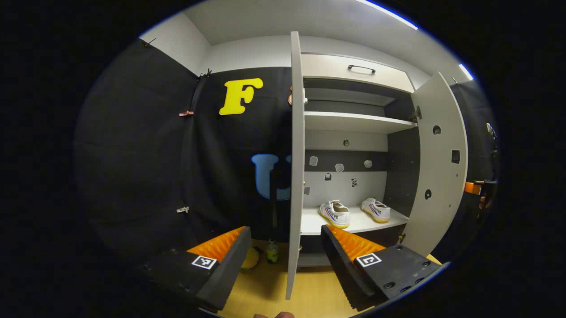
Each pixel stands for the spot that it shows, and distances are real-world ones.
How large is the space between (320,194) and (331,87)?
56.9 centimetres

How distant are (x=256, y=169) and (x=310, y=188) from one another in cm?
37.3

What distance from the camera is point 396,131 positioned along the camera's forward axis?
51.8cm

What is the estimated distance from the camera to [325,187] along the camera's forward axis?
0.68m

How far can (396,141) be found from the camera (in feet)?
1.78

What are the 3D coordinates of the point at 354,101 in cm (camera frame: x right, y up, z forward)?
(37.4, 34.5, 62.6)

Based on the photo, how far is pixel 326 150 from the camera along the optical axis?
2.205 feet

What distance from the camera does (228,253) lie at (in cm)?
8.0

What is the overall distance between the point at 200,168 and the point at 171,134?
329 mm

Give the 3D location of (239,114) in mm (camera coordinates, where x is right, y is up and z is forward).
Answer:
(-287, 335, 876)

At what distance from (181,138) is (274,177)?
694 mm

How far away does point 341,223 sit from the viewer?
436 mm

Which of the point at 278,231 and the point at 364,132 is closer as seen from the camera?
the point at 364,132

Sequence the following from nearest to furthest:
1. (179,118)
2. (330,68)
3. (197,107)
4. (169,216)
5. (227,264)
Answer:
(227,264) < (330,68) < (169,216) < (179,118) < (197,107)

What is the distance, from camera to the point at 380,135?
24.96 inches

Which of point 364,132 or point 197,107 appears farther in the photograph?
point 197,107

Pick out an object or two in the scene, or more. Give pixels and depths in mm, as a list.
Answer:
- black handle (361,68): 397 mm
- small bottle (272,252): 574 mm

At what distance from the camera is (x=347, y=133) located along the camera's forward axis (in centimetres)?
65.8
